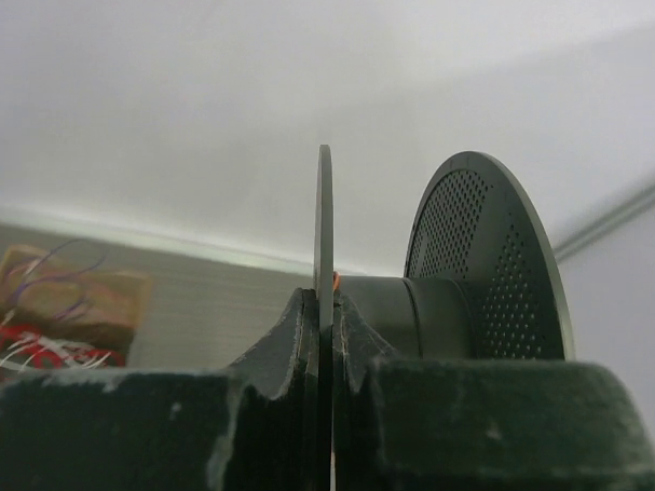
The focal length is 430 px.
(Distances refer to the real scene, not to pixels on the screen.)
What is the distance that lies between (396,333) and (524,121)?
1.850 feet

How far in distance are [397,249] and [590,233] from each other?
40.0 centimetres

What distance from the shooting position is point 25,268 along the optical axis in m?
0.519

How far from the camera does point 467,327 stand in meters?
0.167

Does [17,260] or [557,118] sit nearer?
[17,260]

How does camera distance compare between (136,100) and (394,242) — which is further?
(394,242)

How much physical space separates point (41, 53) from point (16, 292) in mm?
276

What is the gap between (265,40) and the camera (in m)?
0.462

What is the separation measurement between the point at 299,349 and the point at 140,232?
0.651 metres

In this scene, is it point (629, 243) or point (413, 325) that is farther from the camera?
point (629, 243)

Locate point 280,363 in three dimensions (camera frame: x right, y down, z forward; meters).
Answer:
(-0.010, 0.024, 0.085)

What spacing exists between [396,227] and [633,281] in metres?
0.460

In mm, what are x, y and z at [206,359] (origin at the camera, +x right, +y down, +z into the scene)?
(-177, 168, 621)

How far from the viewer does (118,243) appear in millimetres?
657

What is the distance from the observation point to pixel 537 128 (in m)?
0.634

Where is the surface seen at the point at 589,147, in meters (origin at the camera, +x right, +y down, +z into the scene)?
(0.429, -0.161, 0.683)

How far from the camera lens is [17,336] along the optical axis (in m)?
0.474

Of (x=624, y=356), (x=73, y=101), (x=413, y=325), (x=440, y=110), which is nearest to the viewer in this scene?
(x=413, y=325)

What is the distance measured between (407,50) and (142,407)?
53.7 centimetres

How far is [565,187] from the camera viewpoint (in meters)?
0.761

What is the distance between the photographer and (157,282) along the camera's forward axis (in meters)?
0.653

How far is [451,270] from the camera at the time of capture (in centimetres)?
18.8

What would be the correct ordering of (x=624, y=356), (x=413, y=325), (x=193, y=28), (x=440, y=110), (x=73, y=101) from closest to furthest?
(x=413, y=325) < (x=193, y=28) < (x=73, y=101) < (x=440, y=110) < (x=624, y=356)
